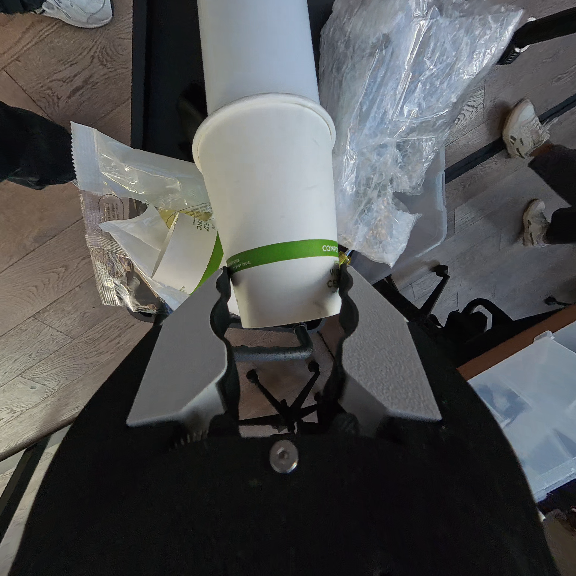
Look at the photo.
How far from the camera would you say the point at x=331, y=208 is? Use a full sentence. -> The estimated depth of the point at x=331, y=208 from the camera is 13.8 centimeters.
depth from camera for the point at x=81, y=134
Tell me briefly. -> The depth of the point at x=81, y=134 is 18.2 centimeters.
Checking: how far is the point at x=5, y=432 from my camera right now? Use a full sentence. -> From the viewpoint of this photo, the point at x=5, y=432 is 118.1 centimeters away.
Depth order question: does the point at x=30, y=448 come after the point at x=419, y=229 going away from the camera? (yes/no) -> Yes
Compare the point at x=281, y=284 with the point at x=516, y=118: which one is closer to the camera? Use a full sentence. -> Comparing the point at x=281, y=284 and the point at x=516, y=118, the smaller distance from the camera belongs to the point at x=281, y=284.
